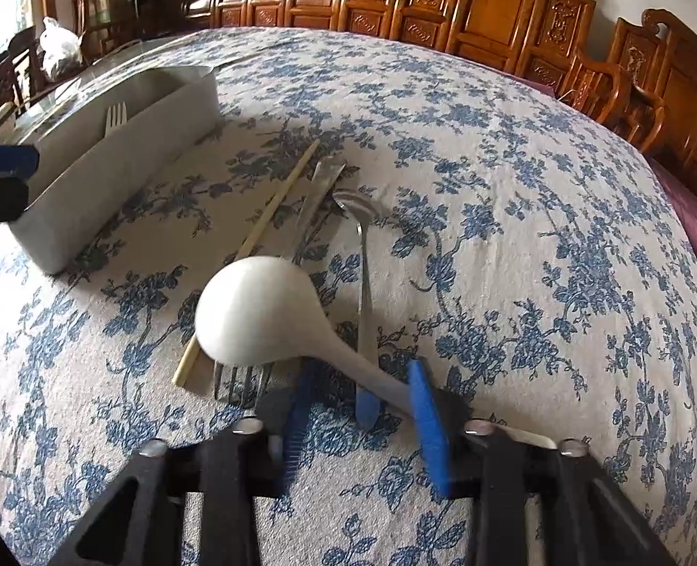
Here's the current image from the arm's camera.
1. Am I right that the metal fork near (x=245, y=384) is closer to the camera than the grey metal tray near (x=121, y=171), or not? (Y/N)
Y
2. How much depth separates the white ladle-like spoon near (x=256, y=311) from pixel (x=242, y=25)?
about 0.973 meters
3. Need depth of the metal spoon near (x=362, y=228) from the camera.
about 0.181 meters
4. Which one is closer to the lens, pixel (x=305, y=179) or pixel (x=391, y=28), in this image?
pixel (x=305, y=179)
5. Am I right that the chopstick near (x=268, y=214) is closer to the camera than pixel (x=436, y=16), or not? (Y/N)
Y
